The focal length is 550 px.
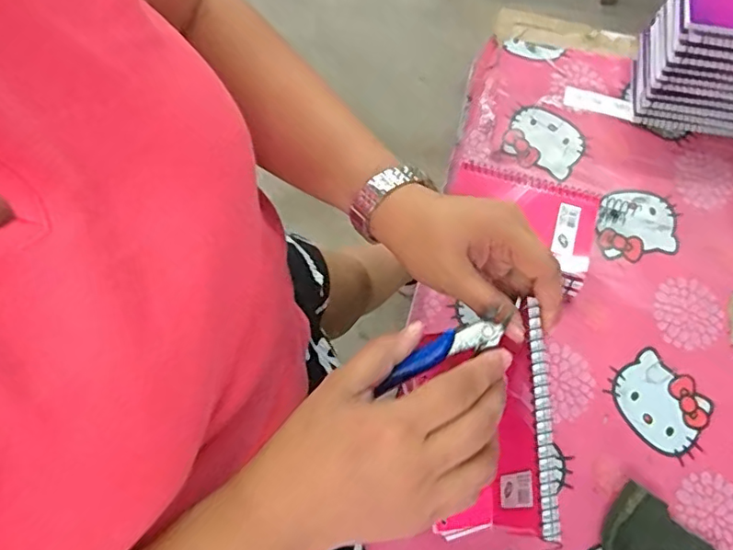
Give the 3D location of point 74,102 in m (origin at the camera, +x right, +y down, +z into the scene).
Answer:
(-0.106, -0.064, 0.229)

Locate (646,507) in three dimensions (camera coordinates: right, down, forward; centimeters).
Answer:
(21.1, 17.4, 38.2)

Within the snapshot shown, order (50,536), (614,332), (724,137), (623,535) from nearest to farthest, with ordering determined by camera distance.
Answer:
1. (50,536)
2. (623,535)
3. (614,332)
4. (724,137)

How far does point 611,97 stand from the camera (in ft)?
1.841

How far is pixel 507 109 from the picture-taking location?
1.839 ft

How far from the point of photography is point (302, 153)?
38.3 centimetres

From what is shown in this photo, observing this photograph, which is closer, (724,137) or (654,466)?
(654,466)

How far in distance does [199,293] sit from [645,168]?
1.487 feet

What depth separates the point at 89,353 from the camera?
226mm

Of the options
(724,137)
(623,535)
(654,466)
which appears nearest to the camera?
(623,535)

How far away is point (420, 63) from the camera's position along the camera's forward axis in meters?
1.472

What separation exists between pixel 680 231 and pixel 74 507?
1.666 ft

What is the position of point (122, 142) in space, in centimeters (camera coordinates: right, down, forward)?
(-9.4, -5.2, 24.1)

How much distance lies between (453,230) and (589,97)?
337 millimetres

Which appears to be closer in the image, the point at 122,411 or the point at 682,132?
the point at 122,411

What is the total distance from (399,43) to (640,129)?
3.580 feet

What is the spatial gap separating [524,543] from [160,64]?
391 millimetres

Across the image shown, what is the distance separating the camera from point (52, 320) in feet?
0.721

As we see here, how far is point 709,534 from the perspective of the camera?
393 mm

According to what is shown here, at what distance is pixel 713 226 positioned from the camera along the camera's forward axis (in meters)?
0.494

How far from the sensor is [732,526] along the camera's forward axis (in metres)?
0.393

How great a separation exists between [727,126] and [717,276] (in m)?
0.162

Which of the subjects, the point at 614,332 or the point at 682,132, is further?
the point at 682,132
